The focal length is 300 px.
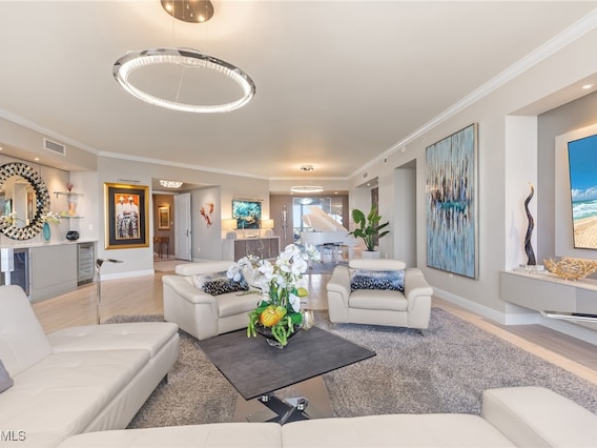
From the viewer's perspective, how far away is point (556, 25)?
2.75m

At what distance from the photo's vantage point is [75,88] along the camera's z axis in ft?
12.0

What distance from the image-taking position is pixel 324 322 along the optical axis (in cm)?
384

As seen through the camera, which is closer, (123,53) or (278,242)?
(123,53)

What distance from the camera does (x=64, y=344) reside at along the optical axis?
2.02 m

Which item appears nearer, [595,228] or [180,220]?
[595,228]

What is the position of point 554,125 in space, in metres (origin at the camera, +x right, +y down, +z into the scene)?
(3.02, -1.16, 3.63)

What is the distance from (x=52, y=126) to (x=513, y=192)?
23.5 feet

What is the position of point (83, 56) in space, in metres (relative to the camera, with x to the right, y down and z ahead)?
(-2.19, -1.71, 2.96)

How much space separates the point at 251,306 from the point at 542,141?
160 inches

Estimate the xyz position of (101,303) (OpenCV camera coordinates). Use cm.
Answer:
(-324, 130, 479)

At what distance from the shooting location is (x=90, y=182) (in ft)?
22.2

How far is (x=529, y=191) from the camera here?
12.2 feet

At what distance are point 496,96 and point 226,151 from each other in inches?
207

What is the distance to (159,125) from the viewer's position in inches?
202

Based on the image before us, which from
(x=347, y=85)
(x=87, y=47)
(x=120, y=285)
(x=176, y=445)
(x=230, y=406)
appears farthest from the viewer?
(x=120, y=285)

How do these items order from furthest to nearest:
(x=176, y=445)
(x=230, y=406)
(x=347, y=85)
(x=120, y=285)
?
(x=120, y=285)
(x=347, y=85)
(x=230, y=406)
(x=176, y=445)

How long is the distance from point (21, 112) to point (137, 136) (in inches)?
66.4

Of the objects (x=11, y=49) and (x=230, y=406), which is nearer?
(x=230, y=406)

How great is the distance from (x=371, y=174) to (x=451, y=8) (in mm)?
6124

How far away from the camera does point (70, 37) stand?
2.66m

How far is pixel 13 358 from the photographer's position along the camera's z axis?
5.39 ft

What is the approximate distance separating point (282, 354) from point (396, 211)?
5.84 meters
